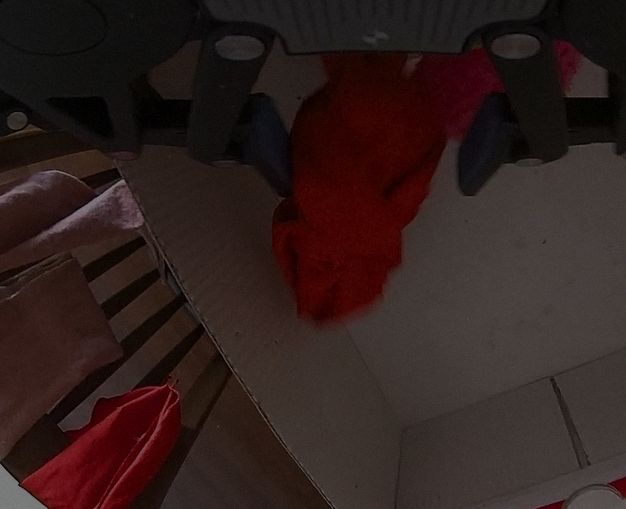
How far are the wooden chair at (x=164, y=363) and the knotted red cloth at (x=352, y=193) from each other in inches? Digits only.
21.2
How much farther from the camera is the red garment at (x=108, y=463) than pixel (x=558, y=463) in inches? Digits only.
9.4
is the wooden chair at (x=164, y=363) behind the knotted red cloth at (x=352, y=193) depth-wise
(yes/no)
yes
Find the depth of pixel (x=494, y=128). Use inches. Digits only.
3.6
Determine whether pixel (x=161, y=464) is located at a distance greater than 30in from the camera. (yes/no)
no
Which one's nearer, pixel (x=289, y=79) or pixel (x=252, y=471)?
pixel (x=289, y=79)
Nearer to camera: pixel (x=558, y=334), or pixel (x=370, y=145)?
pixel (x=370, y=145)
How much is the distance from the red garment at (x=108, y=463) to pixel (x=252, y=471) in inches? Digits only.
41.5
